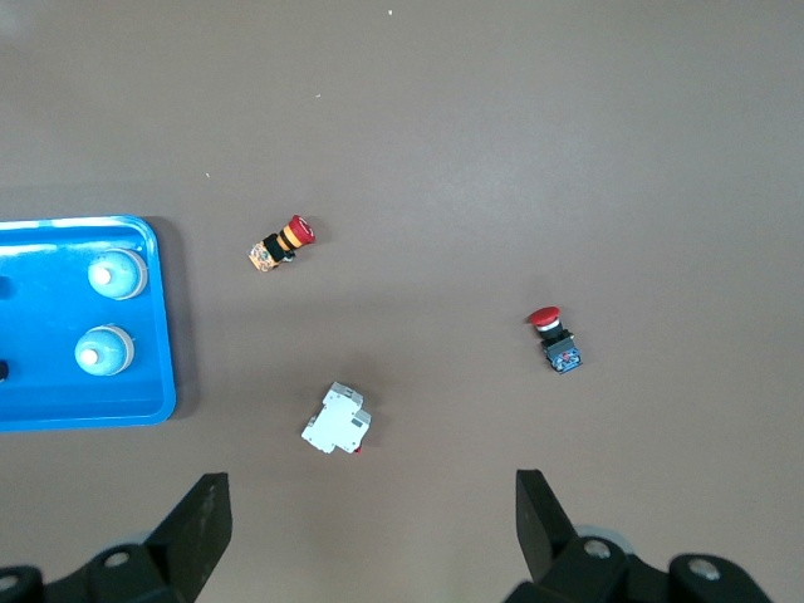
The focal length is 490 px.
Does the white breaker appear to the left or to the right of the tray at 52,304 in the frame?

right

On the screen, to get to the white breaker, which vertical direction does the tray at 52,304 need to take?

down

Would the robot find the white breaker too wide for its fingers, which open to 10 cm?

no

